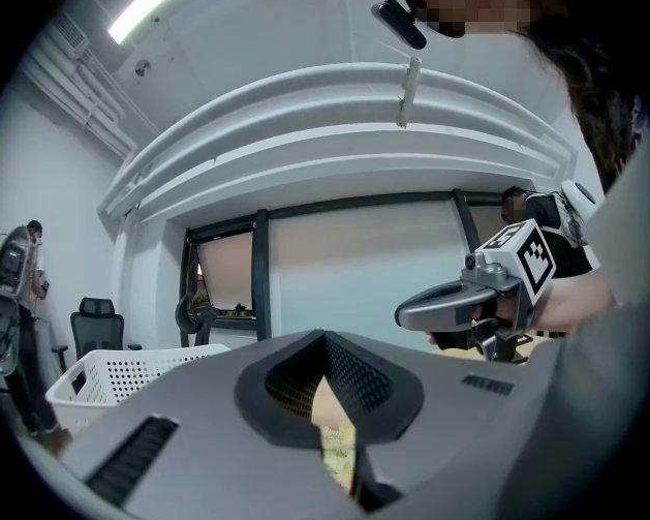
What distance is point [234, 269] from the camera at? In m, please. Its depth is about 1.39 m.
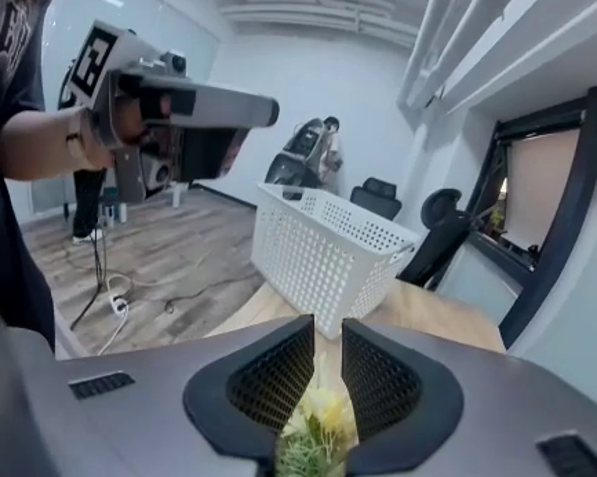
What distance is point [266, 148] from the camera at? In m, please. Its depth is about 2.79 m.
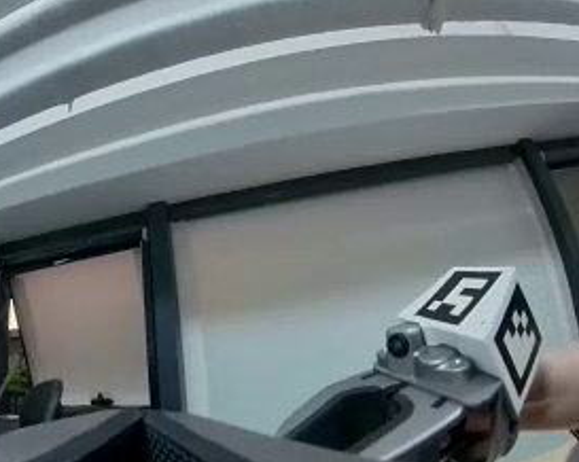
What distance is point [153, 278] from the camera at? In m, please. Its depth is about 1.12 m.
